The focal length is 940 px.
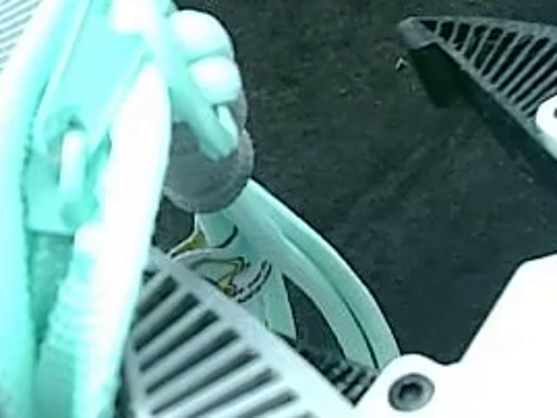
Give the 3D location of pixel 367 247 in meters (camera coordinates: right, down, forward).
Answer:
(0.022, 0.009, 0.253)

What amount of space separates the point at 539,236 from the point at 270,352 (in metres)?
0.175

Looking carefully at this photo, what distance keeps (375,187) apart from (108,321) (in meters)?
0.163

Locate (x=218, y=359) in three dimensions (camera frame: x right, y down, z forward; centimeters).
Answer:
(-0.6, 1.4, 9.3)

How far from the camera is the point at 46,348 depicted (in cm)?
9.8

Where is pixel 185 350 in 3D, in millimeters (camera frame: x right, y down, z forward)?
(-9, 14, 94)

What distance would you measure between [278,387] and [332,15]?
0.183m

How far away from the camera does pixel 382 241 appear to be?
25.3cm

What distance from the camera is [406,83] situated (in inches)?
10.15

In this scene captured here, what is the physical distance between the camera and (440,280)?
251mm

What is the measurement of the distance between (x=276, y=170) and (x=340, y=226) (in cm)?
2.2

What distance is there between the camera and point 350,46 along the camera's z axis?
0.258 meters

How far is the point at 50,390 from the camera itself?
3.86 inches

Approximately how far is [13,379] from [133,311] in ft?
0.046

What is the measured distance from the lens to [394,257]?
9.93 inches

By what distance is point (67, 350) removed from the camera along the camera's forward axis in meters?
0.097

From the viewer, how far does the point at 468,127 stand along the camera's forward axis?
0.258 metres
